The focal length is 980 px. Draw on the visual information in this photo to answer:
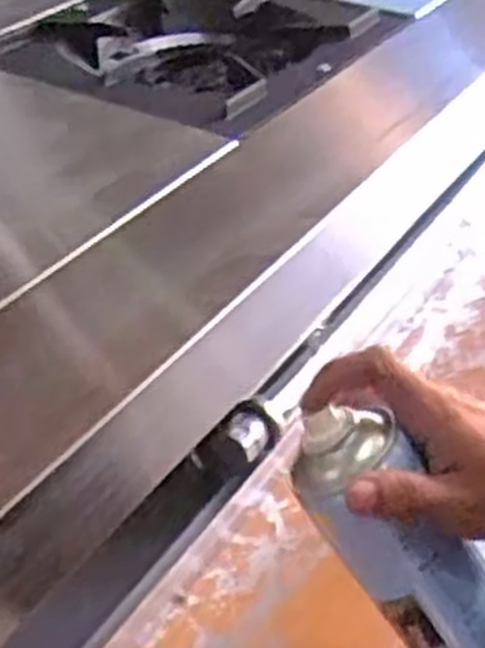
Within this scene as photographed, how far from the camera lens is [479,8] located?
0.937 metres

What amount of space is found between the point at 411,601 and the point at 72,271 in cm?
27.0

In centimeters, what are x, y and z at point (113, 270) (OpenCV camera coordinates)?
(-7.6, -3.2, 58.8)

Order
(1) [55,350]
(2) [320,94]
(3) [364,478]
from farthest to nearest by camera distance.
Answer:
(2) [320,94] → (1) [55,350] → (3) [364,478]

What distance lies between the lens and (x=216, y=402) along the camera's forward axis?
56.9 cm

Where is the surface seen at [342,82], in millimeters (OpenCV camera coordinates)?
(83, -200, 795)

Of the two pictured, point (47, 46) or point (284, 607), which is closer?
point (284, 607)

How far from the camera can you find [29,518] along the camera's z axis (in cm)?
46.7

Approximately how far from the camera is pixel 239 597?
752 millimetres

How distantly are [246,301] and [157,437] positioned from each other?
94 mm

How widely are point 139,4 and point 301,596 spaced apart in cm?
57.9

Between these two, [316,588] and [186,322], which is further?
[316,588]

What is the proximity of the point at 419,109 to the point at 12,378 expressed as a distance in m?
0.402

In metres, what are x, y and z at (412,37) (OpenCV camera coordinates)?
(0.158, -0.266, 0.883)

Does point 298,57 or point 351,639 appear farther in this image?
point 298,57

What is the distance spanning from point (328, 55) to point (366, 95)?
0.082 metres

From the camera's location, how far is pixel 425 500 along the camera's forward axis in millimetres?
459

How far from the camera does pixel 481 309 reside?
3.371 feet

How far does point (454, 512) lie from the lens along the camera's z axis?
463mm

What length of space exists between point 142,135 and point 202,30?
251mm

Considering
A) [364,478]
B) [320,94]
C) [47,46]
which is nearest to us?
[364,478]

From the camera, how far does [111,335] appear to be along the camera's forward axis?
1.764 ft

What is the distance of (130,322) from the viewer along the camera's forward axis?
0.547 m
